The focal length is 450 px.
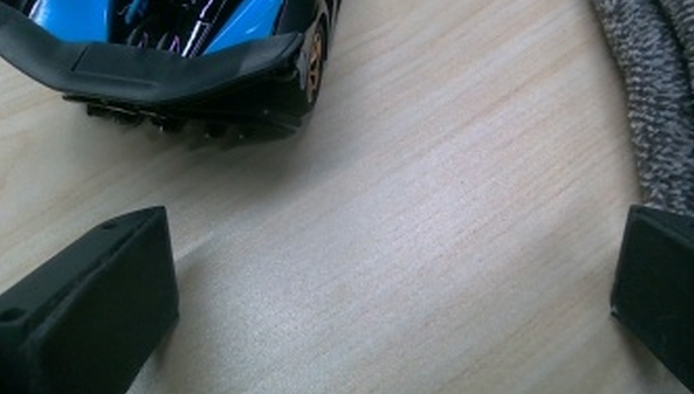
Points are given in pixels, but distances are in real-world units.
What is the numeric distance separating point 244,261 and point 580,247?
77 mm

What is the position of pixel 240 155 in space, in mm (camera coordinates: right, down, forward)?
(-27, -11, 116)

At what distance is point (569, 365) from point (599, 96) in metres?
0.072

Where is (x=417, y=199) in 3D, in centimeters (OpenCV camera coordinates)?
(1.7, 0.0, 10.8)

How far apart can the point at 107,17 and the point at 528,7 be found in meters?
0.117

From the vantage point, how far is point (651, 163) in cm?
11.2

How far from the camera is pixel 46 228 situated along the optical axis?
105mm

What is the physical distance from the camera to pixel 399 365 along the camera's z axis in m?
0.093

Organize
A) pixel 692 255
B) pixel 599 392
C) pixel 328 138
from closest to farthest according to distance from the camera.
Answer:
pixel 692 255
pixel 599 392
pixel 328 138

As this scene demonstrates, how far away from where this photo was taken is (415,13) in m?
0.137

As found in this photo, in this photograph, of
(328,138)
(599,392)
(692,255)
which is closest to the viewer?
(692,255)

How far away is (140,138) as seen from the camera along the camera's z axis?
0.118 metres

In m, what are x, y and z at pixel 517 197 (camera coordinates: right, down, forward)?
(0.041, 0.000, 0.109)

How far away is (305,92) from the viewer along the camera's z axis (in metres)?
0.095

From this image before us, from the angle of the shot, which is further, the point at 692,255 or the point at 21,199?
the point at 21,199

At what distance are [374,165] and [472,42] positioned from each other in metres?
0.051

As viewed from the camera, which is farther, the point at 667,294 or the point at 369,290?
the point at 369,290

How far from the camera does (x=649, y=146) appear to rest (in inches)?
4.51

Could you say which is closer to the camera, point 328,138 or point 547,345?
point 547,345

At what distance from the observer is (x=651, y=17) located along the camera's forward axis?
0.126 m

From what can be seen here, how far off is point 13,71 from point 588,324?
162mm

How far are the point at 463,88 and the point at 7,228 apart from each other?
119 millimetres

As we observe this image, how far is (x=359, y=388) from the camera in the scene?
0.092 metres
